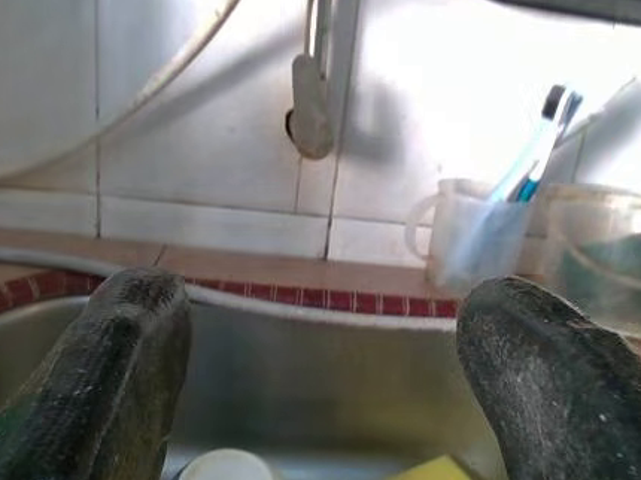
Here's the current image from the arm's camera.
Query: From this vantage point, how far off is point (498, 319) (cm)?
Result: 9.4cm
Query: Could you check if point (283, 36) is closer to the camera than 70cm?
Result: yes
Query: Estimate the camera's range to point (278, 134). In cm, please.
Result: 47.6cm
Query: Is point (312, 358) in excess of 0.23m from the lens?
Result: yes
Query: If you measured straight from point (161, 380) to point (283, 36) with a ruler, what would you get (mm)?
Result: 407mm
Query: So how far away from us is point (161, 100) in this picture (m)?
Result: 0.462m
